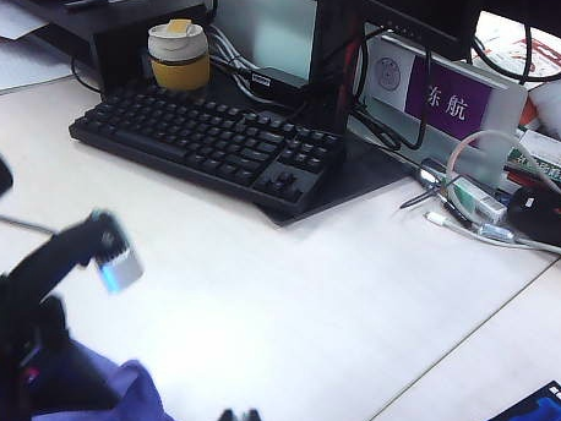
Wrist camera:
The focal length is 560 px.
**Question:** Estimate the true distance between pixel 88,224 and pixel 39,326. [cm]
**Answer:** Estimated: 6.7 centimeters.

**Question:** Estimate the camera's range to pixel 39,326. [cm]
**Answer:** Around 34.1 centimeters.

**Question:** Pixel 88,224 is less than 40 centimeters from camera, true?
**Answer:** Yes.

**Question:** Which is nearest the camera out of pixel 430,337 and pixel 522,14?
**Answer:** pixel 430,337

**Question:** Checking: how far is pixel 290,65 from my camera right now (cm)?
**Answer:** Around 89.7 centimeters.

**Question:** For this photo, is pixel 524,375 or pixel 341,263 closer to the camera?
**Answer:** Pixel 524,375, I think.

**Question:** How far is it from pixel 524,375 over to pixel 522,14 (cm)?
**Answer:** roughly 42.2 centimeters

